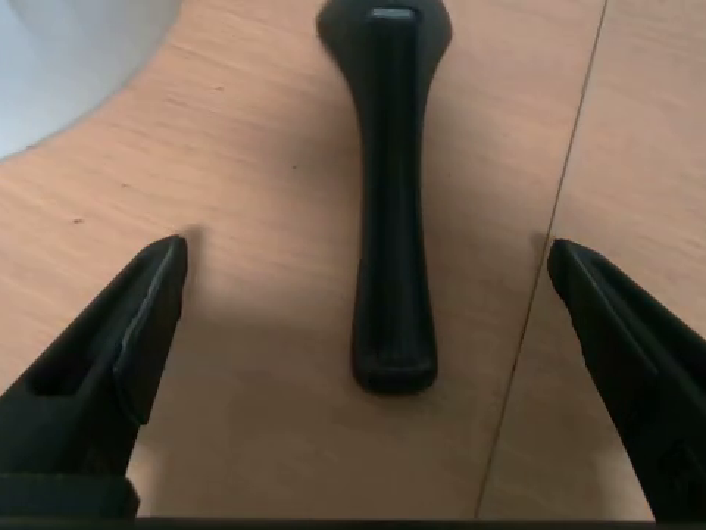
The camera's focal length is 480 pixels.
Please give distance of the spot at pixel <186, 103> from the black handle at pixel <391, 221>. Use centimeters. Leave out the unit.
7.7

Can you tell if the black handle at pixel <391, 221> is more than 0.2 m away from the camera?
no

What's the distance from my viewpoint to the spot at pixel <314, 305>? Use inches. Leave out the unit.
5.2

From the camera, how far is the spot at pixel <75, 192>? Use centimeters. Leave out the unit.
14.4

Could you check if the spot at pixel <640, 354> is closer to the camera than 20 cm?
yes

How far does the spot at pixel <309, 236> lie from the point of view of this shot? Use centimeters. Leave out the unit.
13.8

